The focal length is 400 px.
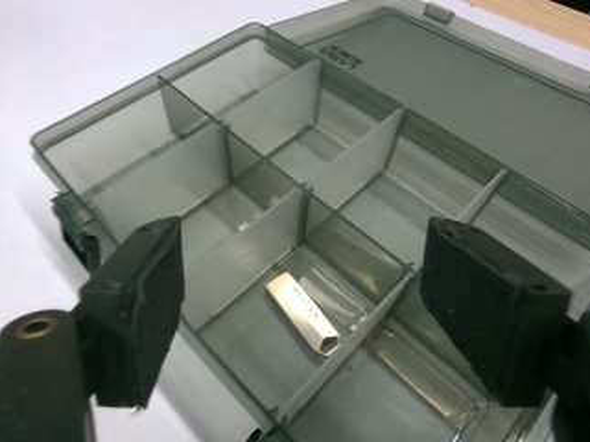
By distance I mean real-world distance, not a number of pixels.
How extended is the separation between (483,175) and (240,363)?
0.124 metres

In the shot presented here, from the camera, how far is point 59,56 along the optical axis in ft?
0.843

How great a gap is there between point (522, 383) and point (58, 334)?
0.261ft

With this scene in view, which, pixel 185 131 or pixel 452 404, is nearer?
pixel 452 404

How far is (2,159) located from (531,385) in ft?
0.806

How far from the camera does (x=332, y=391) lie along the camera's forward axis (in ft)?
0.487

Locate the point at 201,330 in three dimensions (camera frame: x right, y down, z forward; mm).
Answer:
(-37, 44, 158)

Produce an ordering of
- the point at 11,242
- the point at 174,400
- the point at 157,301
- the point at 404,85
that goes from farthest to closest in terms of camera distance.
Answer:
the point at 404,85, the point at 11,242, the point at 174,400, the point at 157,301

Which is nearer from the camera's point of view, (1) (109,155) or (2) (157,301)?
(2) (157,301)

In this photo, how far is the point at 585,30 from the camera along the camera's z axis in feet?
1.061

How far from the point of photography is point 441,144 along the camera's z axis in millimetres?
177

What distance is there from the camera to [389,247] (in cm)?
18.5

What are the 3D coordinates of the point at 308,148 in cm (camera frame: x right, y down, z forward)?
(0.7, -3.9, 21.7)

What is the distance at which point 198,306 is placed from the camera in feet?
0.470

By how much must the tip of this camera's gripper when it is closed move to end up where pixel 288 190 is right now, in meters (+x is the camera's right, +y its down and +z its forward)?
(-0.005, -0.018, 0.046)

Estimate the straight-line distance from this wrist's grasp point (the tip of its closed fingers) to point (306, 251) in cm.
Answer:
6.7

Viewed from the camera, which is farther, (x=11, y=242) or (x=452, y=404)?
(x=11, y=242)

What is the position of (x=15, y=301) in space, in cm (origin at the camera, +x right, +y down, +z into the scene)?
(-11.8, 3.4, 16.1)

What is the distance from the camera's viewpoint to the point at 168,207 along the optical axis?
175 mm

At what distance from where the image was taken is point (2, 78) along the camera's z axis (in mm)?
242

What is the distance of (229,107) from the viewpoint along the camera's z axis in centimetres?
22.8

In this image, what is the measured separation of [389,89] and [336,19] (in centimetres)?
6.7

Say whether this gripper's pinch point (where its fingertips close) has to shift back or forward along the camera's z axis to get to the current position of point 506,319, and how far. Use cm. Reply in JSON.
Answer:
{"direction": "back", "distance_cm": 4.0}

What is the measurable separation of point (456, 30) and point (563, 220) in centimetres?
18.2

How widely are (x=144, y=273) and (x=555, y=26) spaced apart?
380 mm

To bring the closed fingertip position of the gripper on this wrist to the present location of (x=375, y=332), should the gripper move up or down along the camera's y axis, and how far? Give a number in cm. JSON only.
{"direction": "down", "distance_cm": 3.8}

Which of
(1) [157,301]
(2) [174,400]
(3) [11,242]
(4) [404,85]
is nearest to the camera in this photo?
(1) [157,301]
